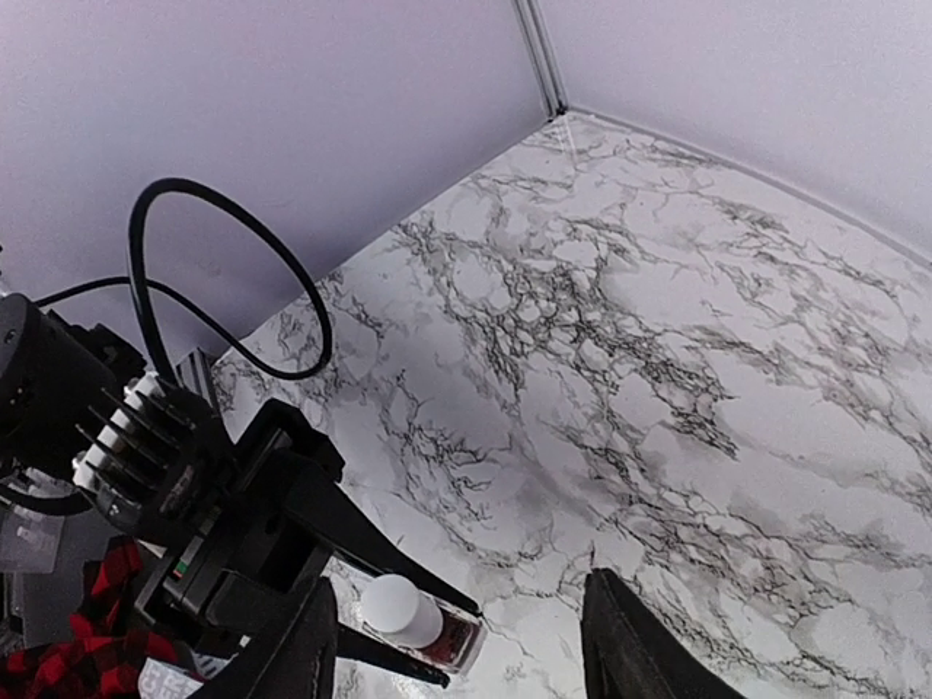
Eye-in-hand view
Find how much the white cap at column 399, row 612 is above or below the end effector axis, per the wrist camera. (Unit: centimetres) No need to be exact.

down by 2

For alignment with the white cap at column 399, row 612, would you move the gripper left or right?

left

